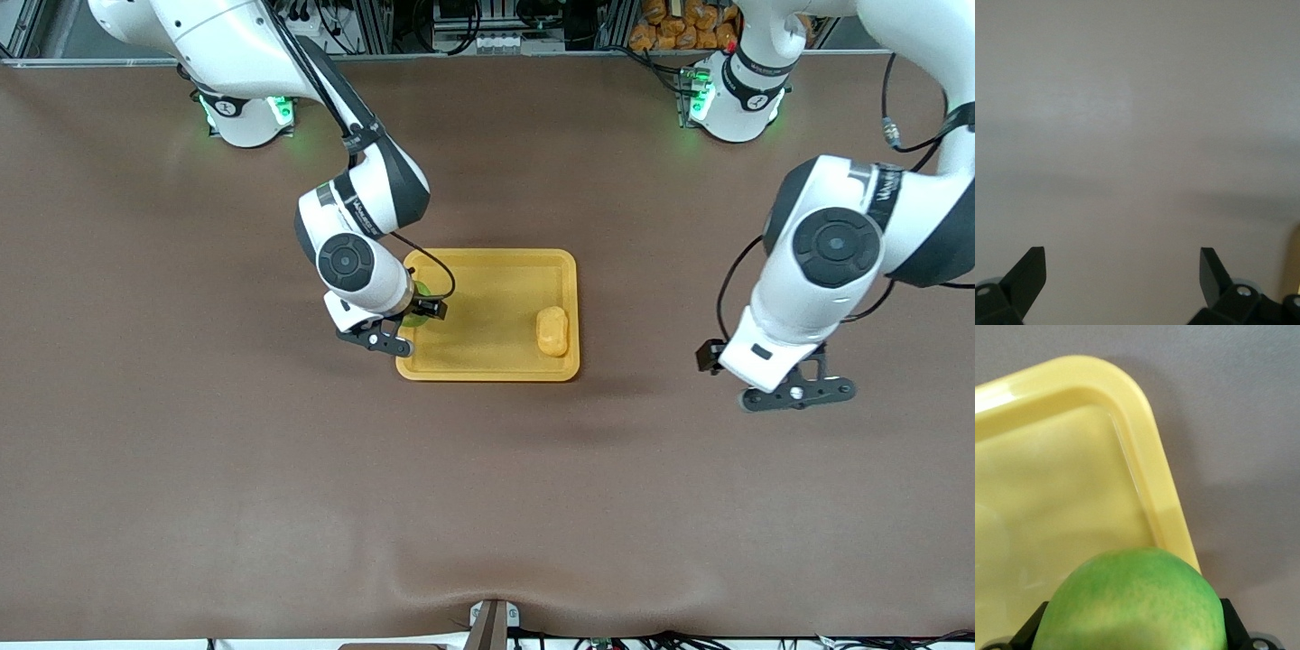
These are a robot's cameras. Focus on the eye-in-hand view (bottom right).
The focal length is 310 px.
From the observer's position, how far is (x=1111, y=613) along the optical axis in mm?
100

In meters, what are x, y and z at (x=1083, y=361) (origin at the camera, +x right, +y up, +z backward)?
(-0.024, 0.057, -0.142)

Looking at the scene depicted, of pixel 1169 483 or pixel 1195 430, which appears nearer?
pixel 1169 483

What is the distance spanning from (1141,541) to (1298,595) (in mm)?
124

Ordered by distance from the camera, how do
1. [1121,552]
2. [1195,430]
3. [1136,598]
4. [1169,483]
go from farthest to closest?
[1195,430] → [1169,483] → [1121,552] → [1136,598]

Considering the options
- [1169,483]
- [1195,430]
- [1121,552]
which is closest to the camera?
[1121,552]

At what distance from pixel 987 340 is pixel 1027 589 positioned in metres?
0.160

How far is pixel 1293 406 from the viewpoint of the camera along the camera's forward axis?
0.571 ft

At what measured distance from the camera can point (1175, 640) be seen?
0.311 feet

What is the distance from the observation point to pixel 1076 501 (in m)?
0.195

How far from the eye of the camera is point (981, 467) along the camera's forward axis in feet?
0.629

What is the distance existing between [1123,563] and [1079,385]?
85 millimetres

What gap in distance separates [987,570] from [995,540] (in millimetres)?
26

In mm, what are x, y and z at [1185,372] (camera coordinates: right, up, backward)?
(27, 65, -173)

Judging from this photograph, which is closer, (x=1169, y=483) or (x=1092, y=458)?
(x=1169, y=483)

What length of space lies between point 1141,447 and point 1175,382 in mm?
49

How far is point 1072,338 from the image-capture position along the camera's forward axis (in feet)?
0.563

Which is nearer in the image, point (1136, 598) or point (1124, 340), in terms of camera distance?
point (1136, 598)

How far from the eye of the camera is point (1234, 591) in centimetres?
21.6

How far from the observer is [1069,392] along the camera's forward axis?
15.1cm

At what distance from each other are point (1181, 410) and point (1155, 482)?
49 mm

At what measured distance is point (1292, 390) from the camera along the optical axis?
172mm

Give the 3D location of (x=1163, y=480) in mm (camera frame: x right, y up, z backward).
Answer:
(14, 3, -159)
